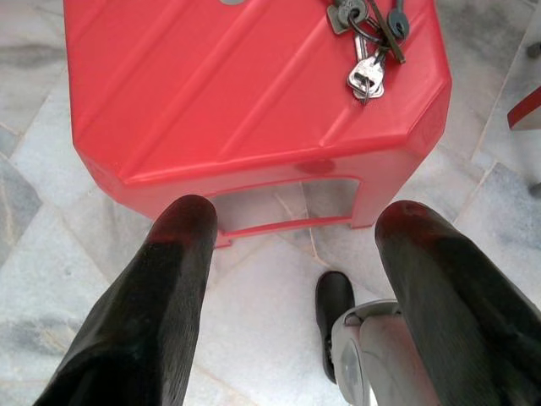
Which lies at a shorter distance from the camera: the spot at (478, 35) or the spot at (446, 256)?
Looks like the spot at (446, 256).

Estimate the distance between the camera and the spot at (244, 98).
Looks like 9.4 in.

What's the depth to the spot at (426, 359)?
It's roughly 3.1 in from the lens.

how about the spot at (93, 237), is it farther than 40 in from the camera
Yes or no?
No

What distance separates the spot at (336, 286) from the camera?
About 24.4 in from the camera.

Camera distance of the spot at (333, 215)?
The spot at (333, 215) sits about 25.7 in away.

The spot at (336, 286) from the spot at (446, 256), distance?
Roughly 22.5 in in a straight line.

